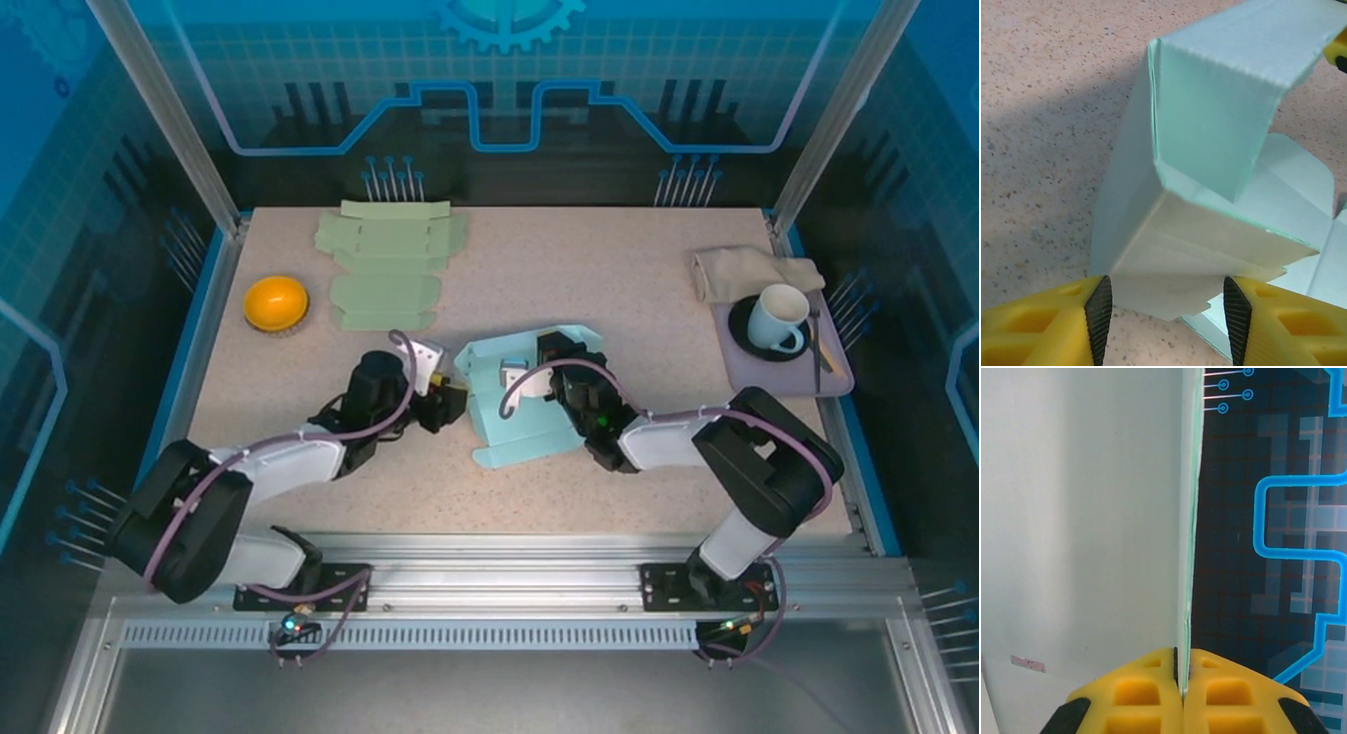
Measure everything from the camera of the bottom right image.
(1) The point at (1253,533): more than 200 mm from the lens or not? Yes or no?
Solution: yes
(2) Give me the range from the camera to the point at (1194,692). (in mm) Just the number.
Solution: 64
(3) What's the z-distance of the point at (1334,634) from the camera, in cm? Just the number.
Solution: 46.4
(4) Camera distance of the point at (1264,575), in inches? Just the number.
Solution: 19.2
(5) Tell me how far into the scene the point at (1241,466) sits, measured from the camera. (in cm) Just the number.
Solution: 48.4
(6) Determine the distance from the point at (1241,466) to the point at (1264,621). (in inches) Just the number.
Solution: 10.3
